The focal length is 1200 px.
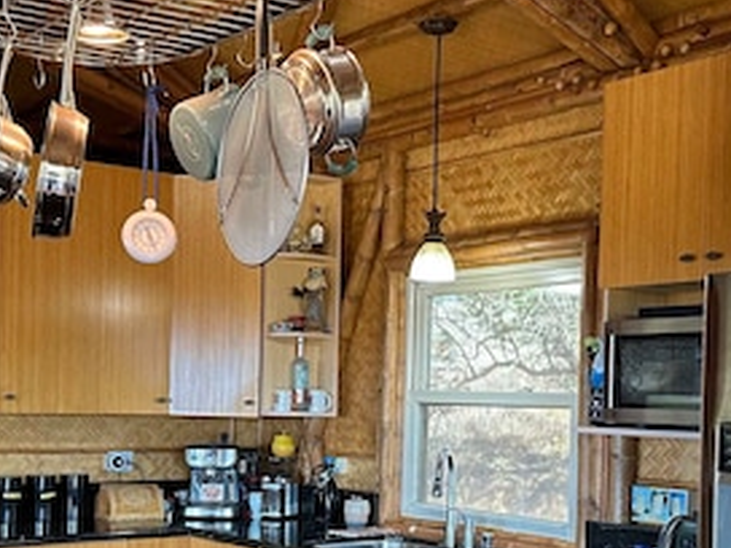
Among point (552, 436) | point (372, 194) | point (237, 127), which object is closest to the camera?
point (237, 127)

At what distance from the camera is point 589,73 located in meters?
4.34

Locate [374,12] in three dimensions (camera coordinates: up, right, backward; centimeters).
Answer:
(100, 4, -475)

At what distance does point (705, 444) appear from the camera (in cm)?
289

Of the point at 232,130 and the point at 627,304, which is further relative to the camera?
the point at 627,304

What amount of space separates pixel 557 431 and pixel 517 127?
1185 mm

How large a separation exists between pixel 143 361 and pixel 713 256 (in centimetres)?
281

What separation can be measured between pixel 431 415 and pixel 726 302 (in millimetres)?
2436

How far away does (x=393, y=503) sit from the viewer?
5153 mm

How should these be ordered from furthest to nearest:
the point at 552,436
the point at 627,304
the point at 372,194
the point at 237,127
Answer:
the point at 372,194 → the point at 552,436 → the point at 627,304 → the point at 237,127

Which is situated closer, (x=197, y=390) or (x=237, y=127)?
(x=237, y=127)

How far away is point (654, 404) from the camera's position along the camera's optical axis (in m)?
3.48

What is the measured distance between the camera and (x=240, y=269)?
5.45 m

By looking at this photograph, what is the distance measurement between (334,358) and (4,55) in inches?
134

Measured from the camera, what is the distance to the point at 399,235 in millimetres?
5309

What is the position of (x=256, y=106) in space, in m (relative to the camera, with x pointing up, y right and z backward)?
(0.29, -0.19, -2.09)

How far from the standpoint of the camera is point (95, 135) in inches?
256

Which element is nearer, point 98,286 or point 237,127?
point 237,127

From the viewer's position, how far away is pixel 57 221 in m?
2.31

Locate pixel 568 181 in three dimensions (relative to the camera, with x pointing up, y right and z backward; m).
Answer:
(0.34, 0.75, -4.49)

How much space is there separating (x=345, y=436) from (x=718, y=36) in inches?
100.0

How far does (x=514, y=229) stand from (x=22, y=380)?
7.12ft

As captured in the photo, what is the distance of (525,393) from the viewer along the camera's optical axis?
4735 millimetres
